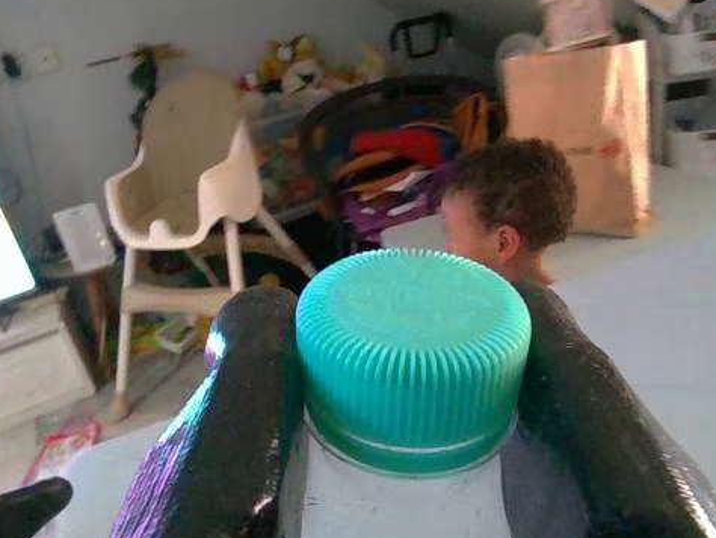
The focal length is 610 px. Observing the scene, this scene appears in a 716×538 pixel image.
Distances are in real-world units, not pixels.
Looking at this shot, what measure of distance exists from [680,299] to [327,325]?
453 mm

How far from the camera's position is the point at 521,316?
0.08m

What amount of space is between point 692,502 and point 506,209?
2.484ft

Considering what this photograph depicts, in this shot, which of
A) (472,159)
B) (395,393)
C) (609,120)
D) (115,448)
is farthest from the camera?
(609,120)

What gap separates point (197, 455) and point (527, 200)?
30.50 inches

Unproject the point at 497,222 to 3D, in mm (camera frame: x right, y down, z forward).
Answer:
(182, -59, 799)

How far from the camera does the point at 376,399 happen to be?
71 millimetres

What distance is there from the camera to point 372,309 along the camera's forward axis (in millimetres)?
79

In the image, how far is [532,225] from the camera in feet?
2.61

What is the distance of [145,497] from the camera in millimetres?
60

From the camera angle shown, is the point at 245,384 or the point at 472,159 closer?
the point at 245,384

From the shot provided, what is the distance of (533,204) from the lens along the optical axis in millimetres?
791

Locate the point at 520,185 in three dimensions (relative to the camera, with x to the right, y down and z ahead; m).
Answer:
(0.209, -0.107, 0.791)

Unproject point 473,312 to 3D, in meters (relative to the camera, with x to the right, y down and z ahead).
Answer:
(0.015, 0.006, 0.079)

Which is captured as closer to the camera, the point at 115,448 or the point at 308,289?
the point at 308,289

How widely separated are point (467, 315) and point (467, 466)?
19 millimetres

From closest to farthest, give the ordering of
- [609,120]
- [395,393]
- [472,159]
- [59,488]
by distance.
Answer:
[395,393] < [59,488] < [472,159] < [609,120]

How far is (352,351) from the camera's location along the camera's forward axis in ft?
0.24

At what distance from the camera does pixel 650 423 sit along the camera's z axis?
0.07 meters

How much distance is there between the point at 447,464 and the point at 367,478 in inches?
0.43

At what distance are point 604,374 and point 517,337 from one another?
0.01 metres

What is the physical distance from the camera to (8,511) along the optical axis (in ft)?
0.90
